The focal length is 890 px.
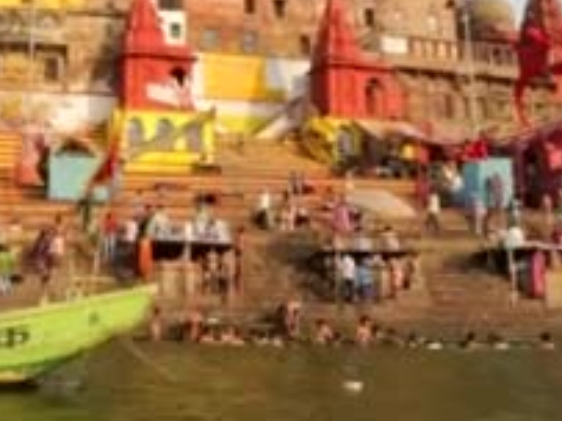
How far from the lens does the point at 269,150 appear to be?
1554 inches

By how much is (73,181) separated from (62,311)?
51.3 feet

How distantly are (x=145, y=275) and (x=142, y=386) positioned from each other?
8461 millimetres

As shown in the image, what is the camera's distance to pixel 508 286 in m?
26.1

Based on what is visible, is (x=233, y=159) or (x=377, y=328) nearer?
(x=377, y=328)

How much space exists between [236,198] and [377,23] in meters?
23.7

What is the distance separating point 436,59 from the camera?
4816 cm

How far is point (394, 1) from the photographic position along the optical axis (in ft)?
171

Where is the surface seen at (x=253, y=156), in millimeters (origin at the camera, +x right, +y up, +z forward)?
(-1232, 2272, 38101)

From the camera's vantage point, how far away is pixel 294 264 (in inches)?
1007

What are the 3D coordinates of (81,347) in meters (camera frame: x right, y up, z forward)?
(-2.95, -2.05, 13.13)

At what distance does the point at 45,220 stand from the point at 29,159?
5.32 metres

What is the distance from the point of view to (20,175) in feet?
96.8

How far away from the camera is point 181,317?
22.6 m

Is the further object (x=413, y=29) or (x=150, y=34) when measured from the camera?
(x=413, y=29)

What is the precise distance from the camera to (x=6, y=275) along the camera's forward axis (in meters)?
21.8

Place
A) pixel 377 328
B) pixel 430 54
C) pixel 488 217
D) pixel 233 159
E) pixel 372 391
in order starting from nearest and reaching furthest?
pixel 372 391 → pixel 377 328 → pixel 488 217 → pixel 233 159 → pixel 430 54

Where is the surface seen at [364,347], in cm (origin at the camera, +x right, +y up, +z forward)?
(176, -312, 2179)

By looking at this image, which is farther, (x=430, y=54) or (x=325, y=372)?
(x=430, y=54)

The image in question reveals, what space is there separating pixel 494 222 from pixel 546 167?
1056 centimetres

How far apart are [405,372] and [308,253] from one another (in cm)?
798

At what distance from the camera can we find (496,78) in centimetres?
5014

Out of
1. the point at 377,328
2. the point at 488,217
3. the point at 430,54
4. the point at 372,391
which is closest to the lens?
the point at 372,391
